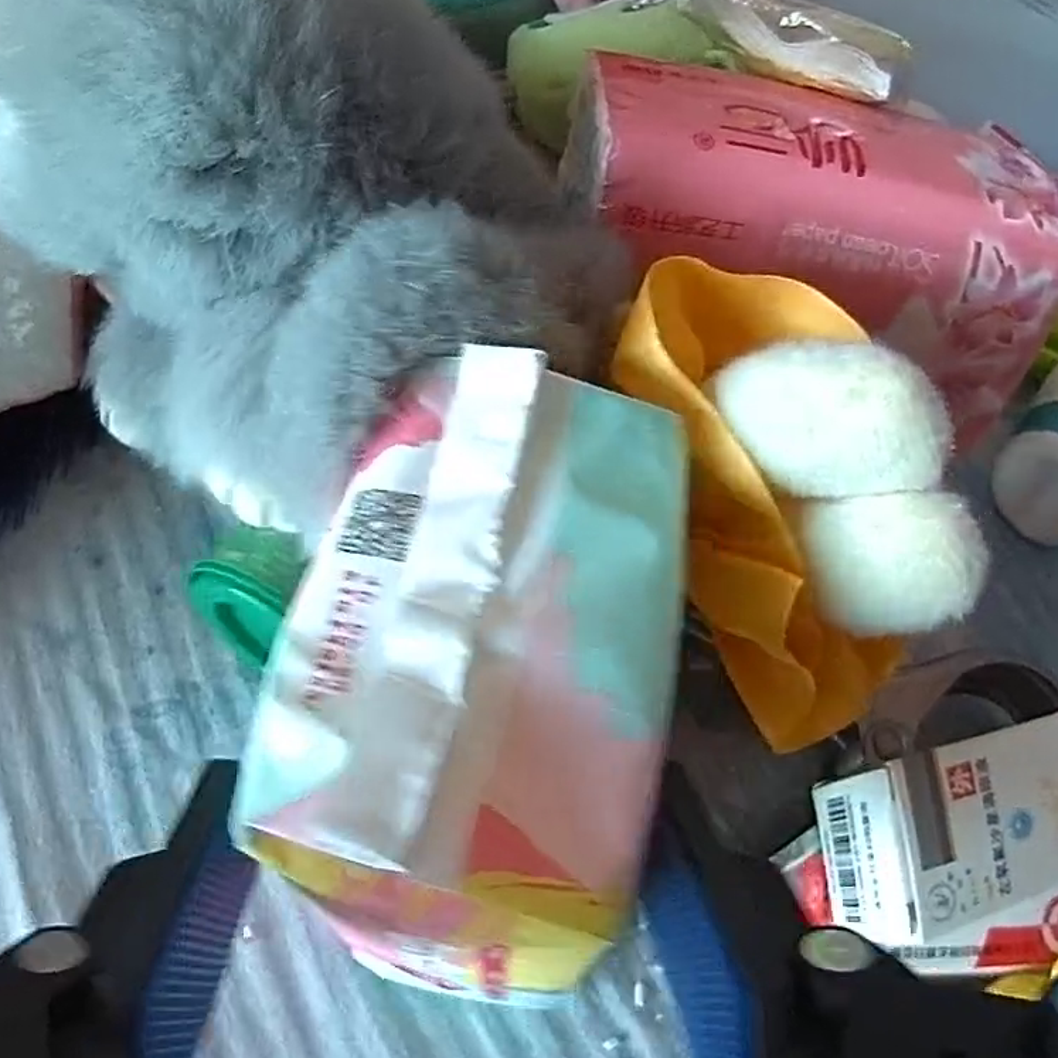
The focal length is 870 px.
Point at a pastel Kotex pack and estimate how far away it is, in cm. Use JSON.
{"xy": [479, 635], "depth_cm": 9.7}
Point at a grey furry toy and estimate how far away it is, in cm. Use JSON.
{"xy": [238, 153], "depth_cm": 10.7}
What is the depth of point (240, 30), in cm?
9.9
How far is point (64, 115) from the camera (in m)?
0.098
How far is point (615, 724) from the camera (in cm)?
9.5
